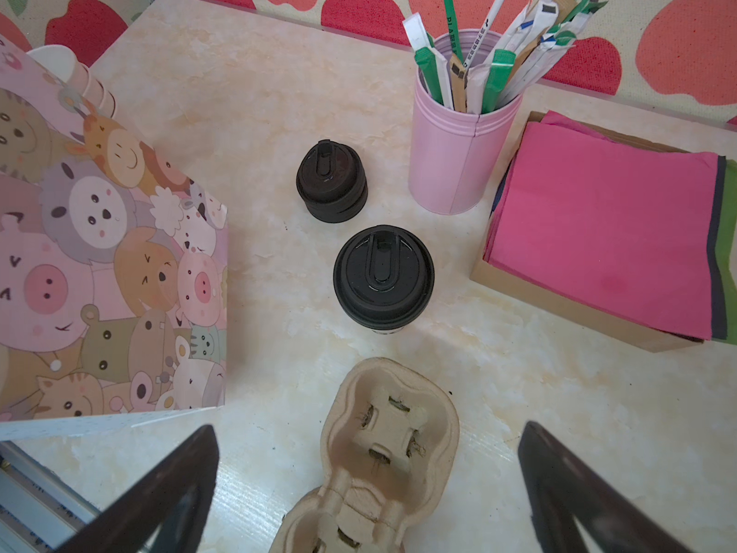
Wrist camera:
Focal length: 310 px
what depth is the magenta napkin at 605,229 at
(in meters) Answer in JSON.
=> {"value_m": 0.341}
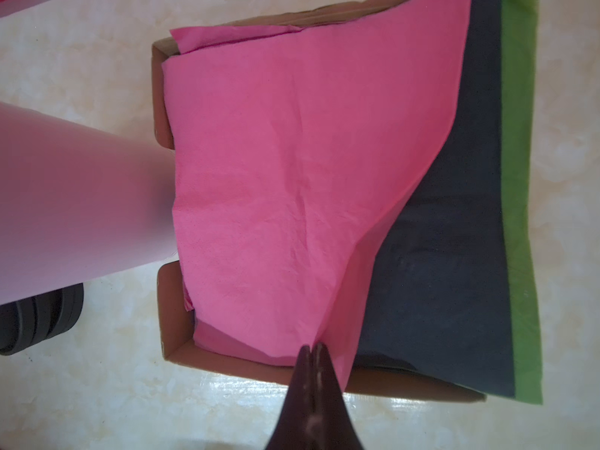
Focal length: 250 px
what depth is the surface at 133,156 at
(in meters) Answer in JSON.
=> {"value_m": 0.184}
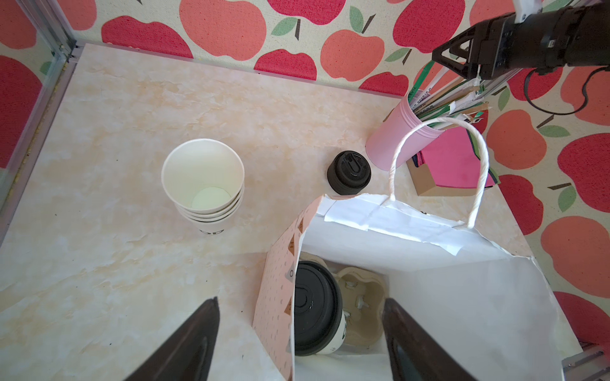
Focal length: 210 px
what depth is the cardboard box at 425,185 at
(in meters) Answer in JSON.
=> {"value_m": 0.520}
